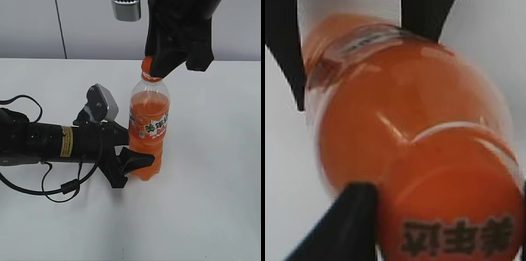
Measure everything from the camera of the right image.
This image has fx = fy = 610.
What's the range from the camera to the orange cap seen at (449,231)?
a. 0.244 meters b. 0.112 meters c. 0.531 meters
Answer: b
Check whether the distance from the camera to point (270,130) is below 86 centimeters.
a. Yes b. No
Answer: a
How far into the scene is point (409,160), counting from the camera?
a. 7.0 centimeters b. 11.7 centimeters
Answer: b
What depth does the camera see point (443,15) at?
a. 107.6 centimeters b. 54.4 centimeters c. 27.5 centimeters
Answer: c
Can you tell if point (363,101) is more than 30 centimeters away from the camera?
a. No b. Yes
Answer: a
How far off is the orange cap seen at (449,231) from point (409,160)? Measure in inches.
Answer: 0.6 inches.
